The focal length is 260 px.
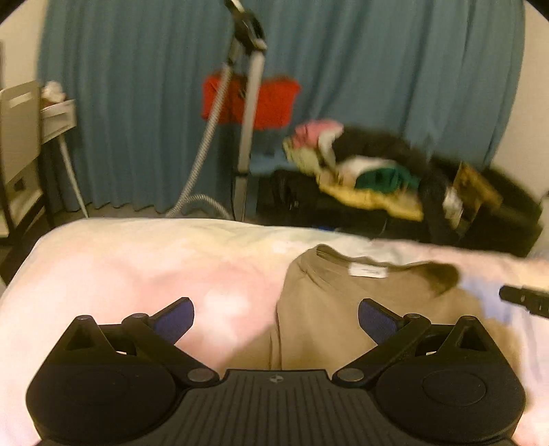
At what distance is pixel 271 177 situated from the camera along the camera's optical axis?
1.060 metres

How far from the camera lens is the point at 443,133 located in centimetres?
121.8

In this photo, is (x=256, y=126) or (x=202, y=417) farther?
(x=256, y=126)

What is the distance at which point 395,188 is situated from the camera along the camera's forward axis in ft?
3.150

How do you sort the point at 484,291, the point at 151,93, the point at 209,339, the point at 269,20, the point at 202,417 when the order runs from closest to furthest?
the point at 202,417 < the point at 209,339 < the point at 484,291 < the point at 269,20 < the point at 151,93

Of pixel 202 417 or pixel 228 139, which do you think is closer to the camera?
pixel 202 417

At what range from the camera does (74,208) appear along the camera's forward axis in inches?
51.35

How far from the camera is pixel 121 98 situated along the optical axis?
1.059 meters

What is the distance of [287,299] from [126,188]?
4.925 ft

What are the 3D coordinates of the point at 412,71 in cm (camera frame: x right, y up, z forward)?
(74.5, 92.1, 101.7)

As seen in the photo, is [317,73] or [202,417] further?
[317,73]

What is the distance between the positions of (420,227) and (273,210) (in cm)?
62.0

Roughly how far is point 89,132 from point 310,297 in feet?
5.280

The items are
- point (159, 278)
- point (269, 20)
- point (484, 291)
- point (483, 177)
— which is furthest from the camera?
point (483, 177)

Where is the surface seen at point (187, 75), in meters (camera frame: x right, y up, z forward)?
(-0.445, 0.839, 1.041)

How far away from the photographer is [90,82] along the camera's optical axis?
95.5 centimetres

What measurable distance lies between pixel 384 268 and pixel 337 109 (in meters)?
1.127

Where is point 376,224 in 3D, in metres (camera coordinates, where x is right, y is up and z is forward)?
(0.379, 0.064, 0.913)

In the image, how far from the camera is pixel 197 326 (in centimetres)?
25.7

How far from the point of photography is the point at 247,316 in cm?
28.0

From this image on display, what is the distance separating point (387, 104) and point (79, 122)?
1794mm

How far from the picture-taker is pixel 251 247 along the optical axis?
0.365 metres

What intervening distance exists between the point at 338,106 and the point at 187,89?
31.02 inches
